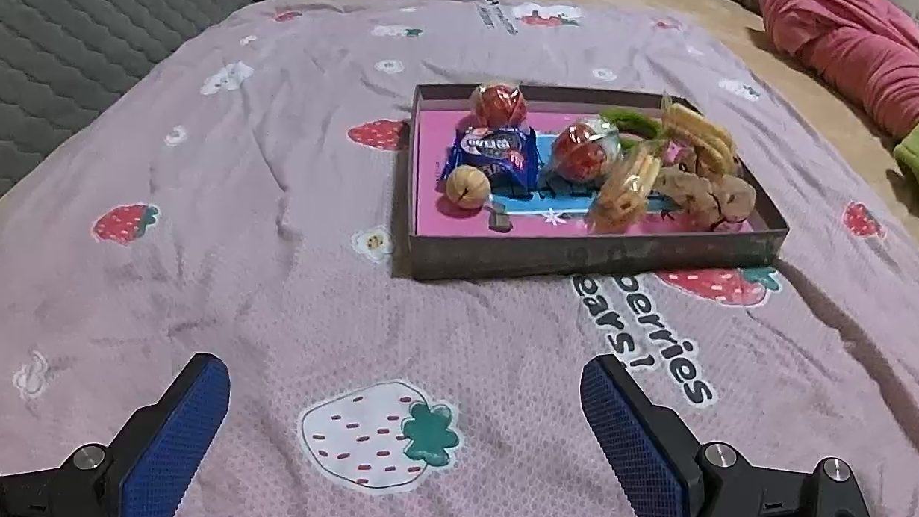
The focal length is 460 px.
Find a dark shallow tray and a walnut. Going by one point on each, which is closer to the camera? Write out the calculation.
Dark shallow tray: at (596, 253), depth: about 29.2 cm
Walnut: at (466, 187), depth: about 33.4 cm
Compare the depths: 29.2 < 33.4
Closer to the camera: dark shallow tray
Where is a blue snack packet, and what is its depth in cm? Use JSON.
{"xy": [494, 149], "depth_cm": 36.9}
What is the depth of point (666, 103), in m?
0.36
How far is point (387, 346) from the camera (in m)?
0.26
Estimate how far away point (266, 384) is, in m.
0.23
